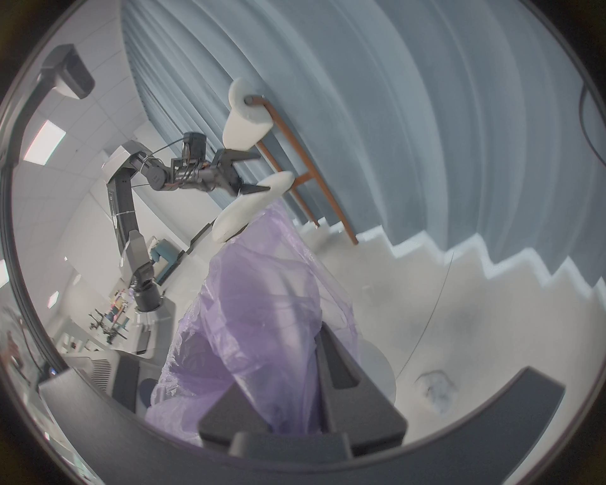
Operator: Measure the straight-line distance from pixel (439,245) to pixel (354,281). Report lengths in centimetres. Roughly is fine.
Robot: About 34 centimetres.
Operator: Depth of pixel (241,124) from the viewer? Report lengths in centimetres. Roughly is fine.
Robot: About 59 centimetres.
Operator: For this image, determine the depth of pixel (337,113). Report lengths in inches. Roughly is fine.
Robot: About 17 inches.
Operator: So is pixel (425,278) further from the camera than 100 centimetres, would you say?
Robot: No.
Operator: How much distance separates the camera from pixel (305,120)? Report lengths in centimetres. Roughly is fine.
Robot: About 46 centimetres.
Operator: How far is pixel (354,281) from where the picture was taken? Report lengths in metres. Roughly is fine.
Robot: About 0.61 metres.
